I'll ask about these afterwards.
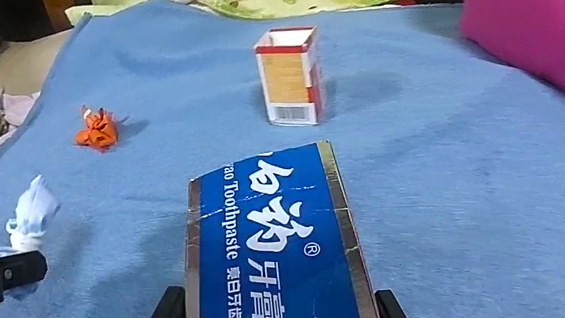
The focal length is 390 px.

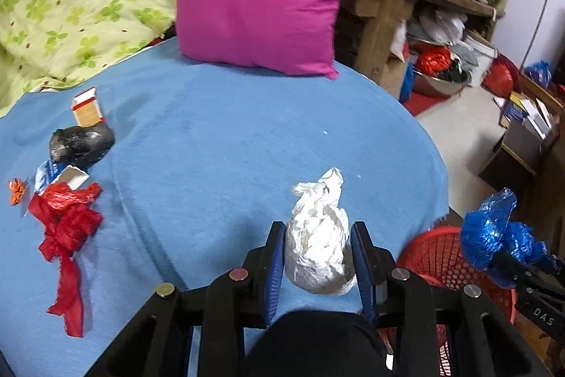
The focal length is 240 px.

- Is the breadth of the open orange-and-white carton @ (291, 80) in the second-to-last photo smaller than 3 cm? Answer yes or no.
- no
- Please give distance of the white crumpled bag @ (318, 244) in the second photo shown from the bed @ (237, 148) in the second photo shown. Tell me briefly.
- Around 22.9 cm.
